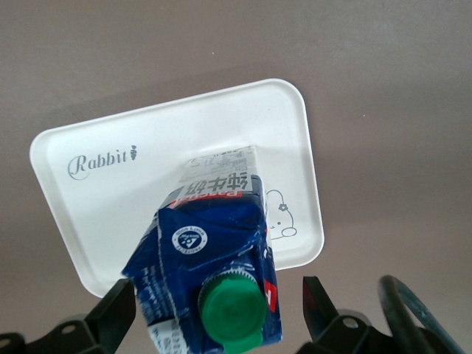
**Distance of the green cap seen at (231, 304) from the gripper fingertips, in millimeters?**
39 millimeters

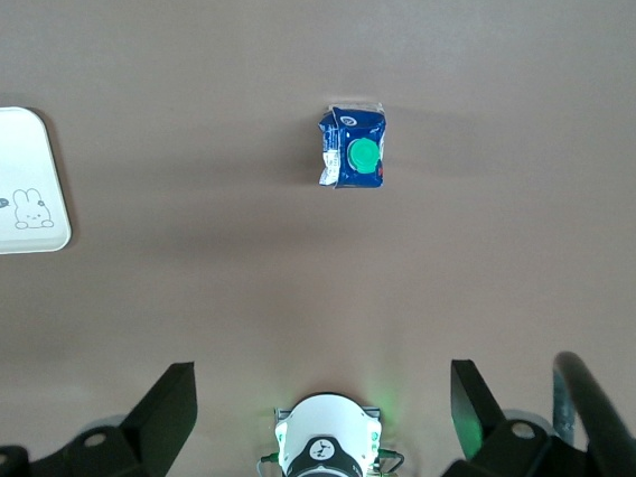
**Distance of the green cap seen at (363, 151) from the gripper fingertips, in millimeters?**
304 millimeters

